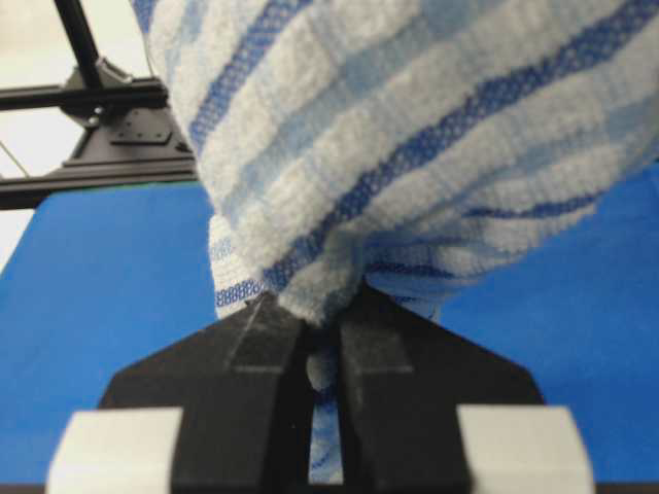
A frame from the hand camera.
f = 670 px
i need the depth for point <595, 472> 0.360 metres
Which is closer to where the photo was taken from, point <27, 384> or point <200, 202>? Point <27, 384>
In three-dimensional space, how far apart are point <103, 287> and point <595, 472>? 0.355 metres
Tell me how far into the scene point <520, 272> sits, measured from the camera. 0.472 metres
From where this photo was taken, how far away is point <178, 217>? 0.552 metres
